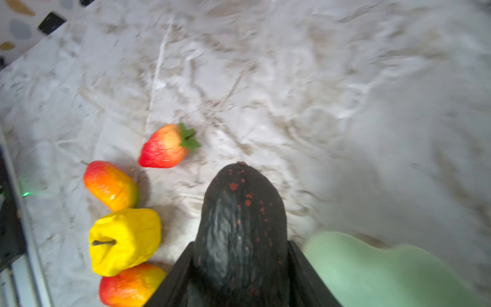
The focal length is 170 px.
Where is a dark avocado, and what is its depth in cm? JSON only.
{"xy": [239, 275], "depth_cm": 6.7}
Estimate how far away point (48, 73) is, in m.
0.326
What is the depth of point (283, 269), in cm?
7.5
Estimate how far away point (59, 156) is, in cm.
28.3
